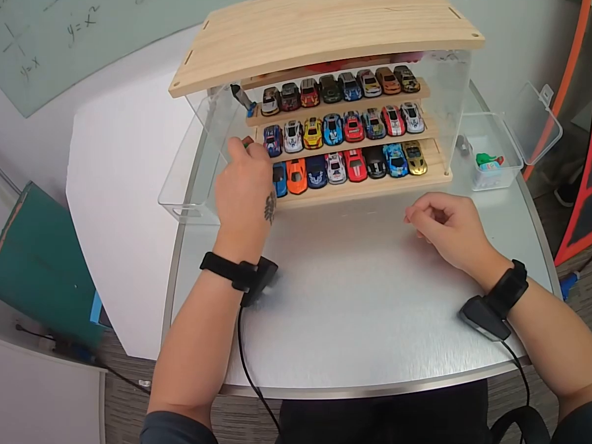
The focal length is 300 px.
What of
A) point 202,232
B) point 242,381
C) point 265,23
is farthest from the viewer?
point 202,232

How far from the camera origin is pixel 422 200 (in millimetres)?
349

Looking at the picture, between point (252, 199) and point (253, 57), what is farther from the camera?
point (252, 199)

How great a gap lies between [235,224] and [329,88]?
25.2 centimetres

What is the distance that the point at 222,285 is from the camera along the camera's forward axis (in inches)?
13.10

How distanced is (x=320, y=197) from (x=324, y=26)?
9.87 inches

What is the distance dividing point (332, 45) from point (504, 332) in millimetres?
370

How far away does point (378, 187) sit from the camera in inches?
17.07

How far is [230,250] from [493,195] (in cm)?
39.5

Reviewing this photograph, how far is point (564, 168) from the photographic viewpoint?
943 mm

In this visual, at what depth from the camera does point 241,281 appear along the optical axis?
345mm

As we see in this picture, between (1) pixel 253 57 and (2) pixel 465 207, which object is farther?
(2) pixel 465 207

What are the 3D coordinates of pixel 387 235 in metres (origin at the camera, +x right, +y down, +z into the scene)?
(0.128, 0.020, 0.413)

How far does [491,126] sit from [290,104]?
366 millimetres

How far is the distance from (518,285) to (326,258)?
0.842 feet

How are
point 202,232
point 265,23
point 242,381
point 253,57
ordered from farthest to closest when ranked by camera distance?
point 202,232 > point 242,381 > point 265,23 > point 253,57

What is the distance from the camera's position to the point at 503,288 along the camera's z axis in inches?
11.31

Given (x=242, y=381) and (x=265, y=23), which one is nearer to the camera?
(x=265, y=23)

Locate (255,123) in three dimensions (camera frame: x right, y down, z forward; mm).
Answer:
(-65, -155, 456)

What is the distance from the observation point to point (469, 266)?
31.2 cm

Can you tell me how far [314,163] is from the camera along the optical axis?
468 millimetres

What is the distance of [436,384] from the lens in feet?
1.015

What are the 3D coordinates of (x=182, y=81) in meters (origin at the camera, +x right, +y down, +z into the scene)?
(-0.119, -0.143, 0.273)
